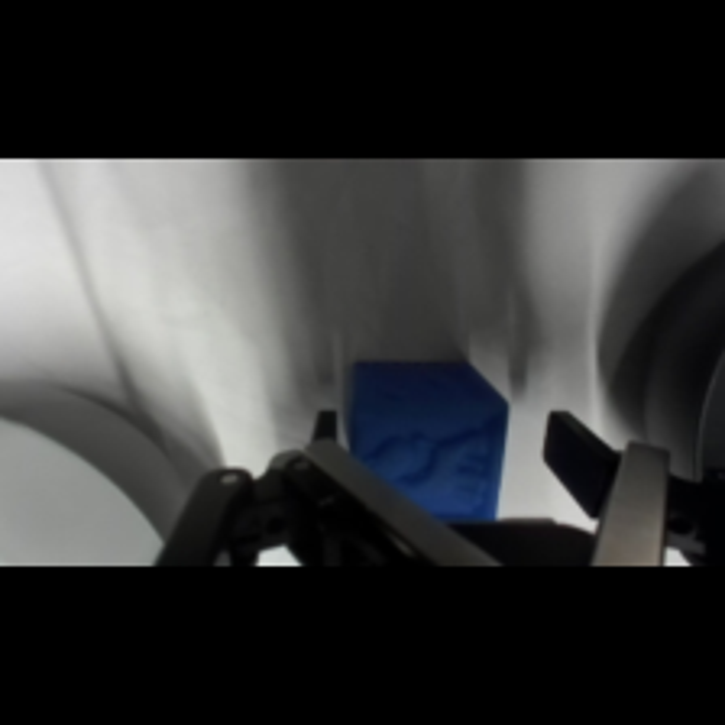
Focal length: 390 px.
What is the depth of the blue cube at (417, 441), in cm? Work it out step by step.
Actual size ≈ 5.5 cm
Edges: (351, 441), (503, 441)
Size in pixels = 503 - 351 = 152 px
Distance from the camera = focal length * actual size / size in pixels = 390 * 5.5 / 152 = 14.1 cm
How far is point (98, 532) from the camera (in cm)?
20.0
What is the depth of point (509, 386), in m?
0.184
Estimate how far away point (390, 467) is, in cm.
14.4
